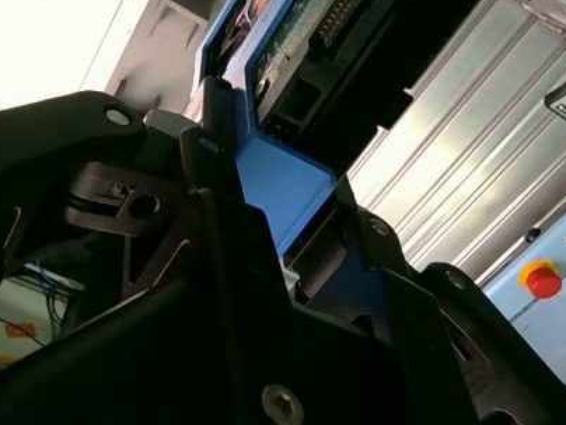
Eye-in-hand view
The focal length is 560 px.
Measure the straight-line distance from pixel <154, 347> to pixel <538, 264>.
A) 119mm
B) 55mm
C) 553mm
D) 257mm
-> C) 553mm
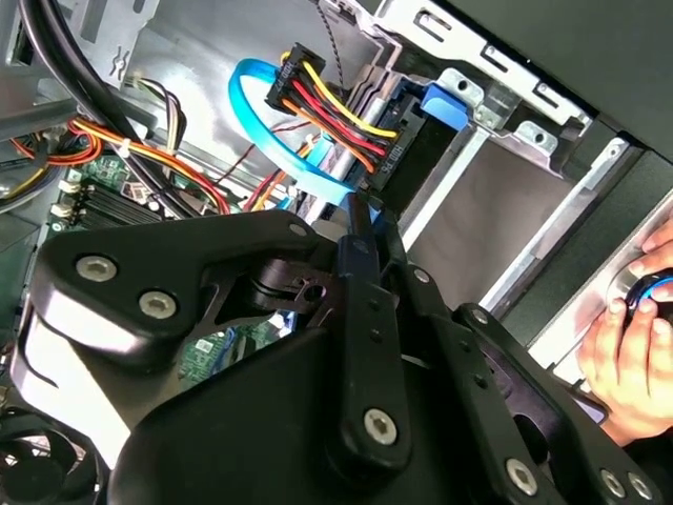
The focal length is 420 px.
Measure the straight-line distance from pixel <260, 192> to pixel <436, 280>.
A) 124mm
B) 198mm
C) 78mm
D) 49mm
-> A) 124mm
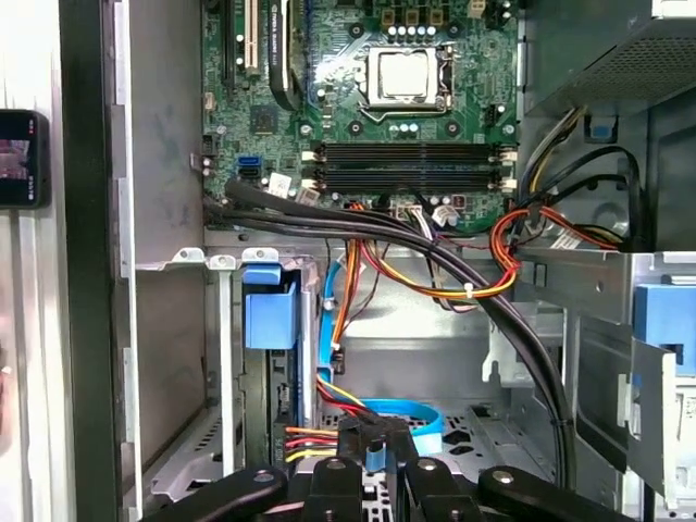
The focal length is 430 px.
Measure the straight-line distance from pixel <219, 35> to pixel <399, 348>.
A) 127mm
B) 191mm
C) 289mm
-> C) 289mm
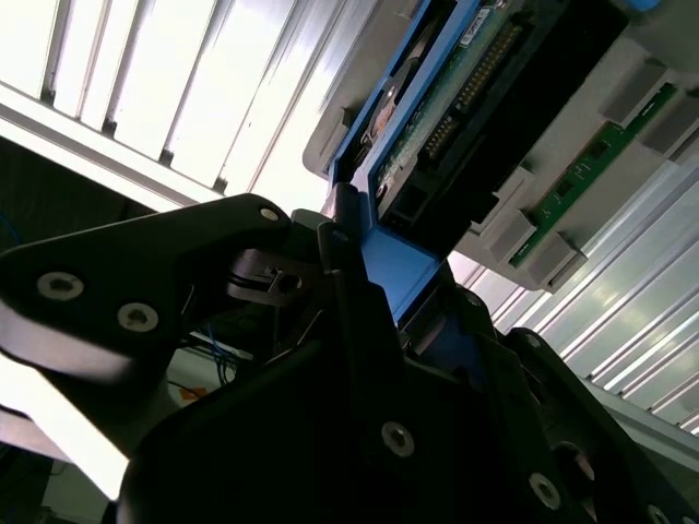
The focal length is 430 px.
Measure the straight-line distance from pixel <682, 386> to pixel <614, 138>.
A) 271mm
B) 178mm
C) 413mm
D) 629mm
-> A) 271mm
